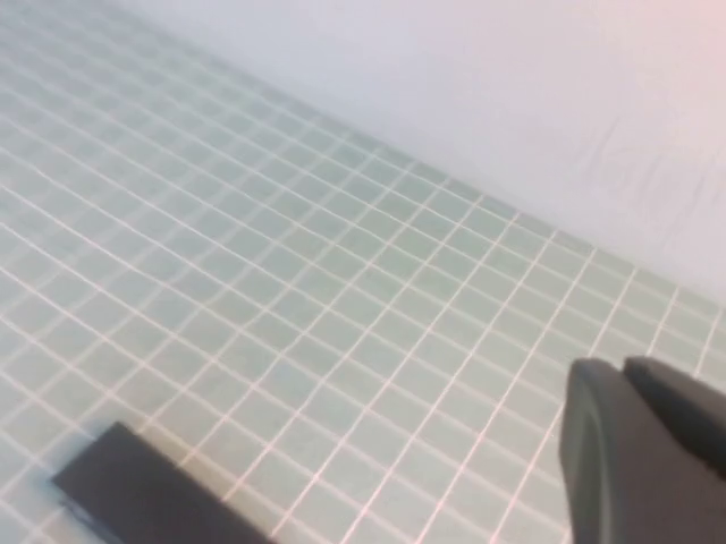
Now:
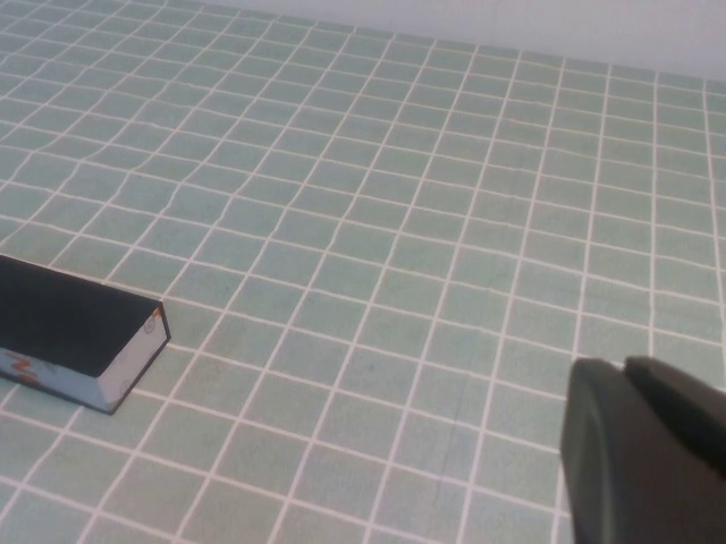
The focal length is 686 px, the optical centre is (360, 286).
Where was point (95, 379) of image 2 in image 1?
out of view
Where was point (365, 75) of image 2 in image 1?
[523, 272]
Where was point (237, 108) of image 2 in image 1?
[392, 283]
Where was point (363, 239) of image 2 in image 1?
[475, 502]
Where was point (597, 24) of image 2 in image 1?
out of view
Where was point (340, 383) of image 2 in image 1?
out of view
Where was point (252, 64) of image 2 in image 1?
[417, 225]
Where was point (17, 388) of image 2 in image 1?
out of view
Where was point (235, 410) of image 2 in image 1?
out of view
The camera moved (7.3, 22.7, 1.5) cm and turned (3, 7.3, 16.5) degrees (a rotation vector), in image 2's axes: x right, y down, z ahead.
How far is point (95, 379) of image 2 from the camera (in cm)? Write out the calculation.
In image 1: out of view, so can't triangulate
Depth: about 41.1 cm
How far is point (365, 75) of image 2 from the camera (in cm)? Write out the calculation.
In image 1: (523, 272)
Lens distortion: small
Without the rotation = (523, 272) rotated by (-3, -7.3, -16.5) degrees = (429, 275)
Parallax in y = 275 - 75 = 200 px
Pixels from centre = 275 - 286 = -11 px
Depth = (focal length * move down - pixels from centre * move ahead) / parallax = (686 * 22.7 - (-11) * 1.5) / 200 = (15572.2 - (-16.5)) / 200 = 15588.7 / 200 = 77.9 cm
